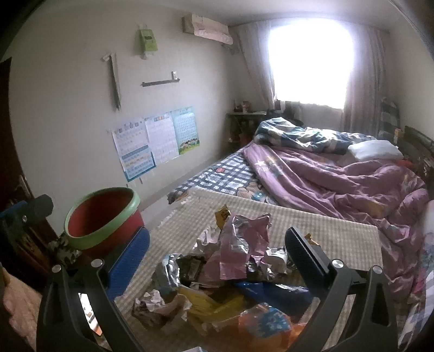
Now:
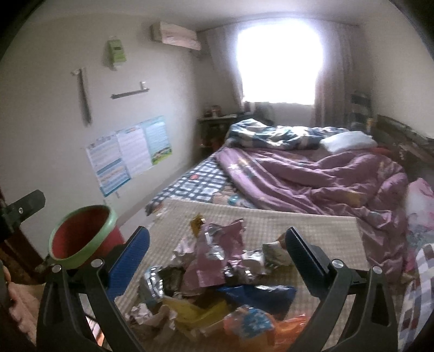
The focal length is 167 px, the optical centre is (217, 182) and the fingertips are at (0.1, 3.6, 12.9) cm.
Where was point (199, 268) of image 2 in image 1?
[222, 259]
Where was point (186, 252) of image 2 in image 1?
[209, 242]
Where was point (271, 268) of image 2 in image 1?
[292, 268]
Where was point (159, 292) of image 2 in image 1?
[176, 280]
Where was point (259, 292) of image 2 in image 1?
[279, 291]
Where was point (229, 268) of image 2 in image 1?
[251, 263]
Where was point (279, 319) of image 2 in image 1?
[294, 322]
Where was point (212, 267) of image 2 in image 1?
[235, 260]
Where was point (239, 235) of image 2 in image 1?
[265, 230]
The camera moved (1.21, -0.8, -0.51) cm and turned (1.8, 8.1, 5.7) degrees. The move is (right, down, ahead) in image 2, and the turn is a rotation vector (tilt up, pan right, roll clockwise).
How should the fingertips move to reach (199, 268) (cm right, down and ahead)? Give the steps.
Same point in image 1: (222, 259)
Lens distortion: too large to triangulate
Estimated depth ~ 20.1 cm
Right of the camera ~ -2.4 cm
Down from the camera ~ 11.4 cm
Offset = (right, down, depth) - fingertips = (-2.4, 11.4, 20.1) - (0.1, 3.6, 12.9) = (-2.5, 7.8, 7.2) cm
If I closed now, would that point be between the fingertips? no
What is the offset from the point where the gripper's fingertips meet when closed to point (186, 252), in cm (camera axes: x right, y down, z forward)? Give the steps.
Same point in image 1: (209, 242)
Lens distortion: small
Corrected for the turn = (209, 242) rotated by (-1.8, -8.1, -5.7) degrees = (191, 251)
Parallax in x = 191 - 186 = 5 px, too small to triangulate
Estimated depth ~ 23.9 cm
Right of the camera ~ -4.8 cm
Down from the camera ~ 10.8 cm
Offset = (right, down, depth) - fingertips = (-4.8, 10.8, 23.9) - (0.1, 3.6, 12.9) = (-4.9, 7.2, 11.0) cm
If I closed now, would that point be between the fingertips? no
